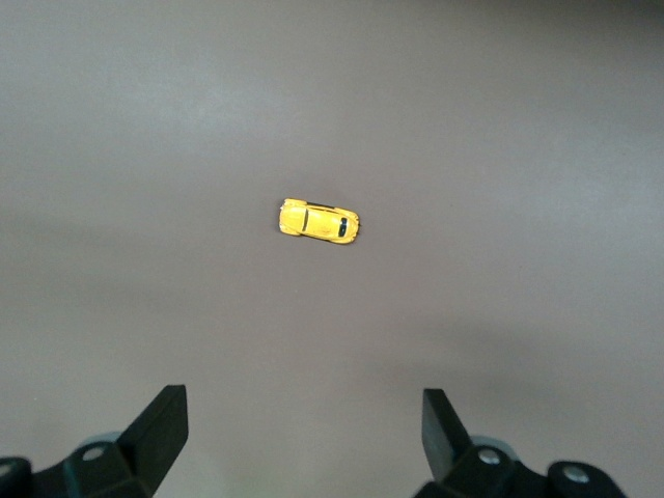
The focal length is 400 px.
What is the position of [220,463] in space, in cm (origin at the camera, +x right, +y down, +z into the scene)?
(-17.7, 33.0, 61.8)

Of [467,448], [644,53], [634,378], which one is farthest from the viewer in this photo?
[634,378]

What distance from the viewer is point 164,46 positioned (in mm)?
540

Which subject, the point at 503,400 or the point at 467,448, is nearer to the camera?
the point at 467,448

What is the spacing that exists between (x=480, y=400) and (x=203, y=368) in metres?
0.41

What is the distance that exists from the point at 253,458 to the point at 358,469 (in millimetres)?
162

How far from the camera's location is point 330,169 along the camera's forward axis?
553mm

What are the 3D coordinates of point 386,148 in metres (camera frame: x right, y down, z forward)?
(0.070, -0.138, 0.545)

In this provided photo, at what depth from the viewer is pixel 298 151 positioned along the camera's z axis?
0.55 m

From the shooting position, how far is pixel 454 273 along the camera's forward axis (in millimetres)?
562

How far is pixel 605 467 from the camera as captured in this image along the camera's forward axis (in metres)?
0.58

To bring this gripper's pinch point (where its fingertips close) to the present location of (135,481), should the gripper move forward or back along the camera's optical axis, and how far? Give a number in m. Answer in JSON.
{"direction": "back", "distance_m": 0.075}

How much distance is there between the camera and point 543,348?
1.866 feet

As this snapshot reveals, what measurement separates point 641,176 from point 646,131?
59mm

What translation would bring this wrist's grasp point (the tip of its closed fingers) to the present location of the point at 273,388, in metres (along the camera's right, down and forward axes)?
(-0.080, 0.146, 0.434)

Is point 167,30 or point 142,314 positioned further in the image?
point 142,314

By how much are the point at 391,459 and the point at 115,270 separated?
1.634ft

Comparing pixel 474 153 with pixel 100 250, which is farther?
pixel 100 250

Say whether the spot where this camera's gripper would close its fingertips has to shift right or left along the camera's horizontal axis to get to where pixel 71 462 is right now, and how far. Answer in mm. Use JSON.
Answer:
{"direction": "left", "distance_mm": 61}

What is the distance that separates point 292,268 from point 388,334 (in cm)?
16.8

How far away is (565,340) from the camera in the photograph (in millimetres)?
566

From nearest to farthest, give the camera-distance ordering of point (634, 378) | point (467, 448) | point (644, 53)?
point (467, 448), point (644, 53), point (634, 378)

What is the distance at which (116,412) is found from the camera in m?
0.61

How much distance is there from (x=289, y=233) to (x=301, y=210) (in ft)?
0.14

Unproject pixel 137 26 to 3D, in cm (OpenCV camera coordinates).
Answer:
(-26.7, -30.4, 53.8)

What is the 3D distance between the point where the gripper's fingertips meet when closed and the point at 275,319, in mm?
428

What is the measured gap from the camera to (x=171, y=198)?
56.8 cm
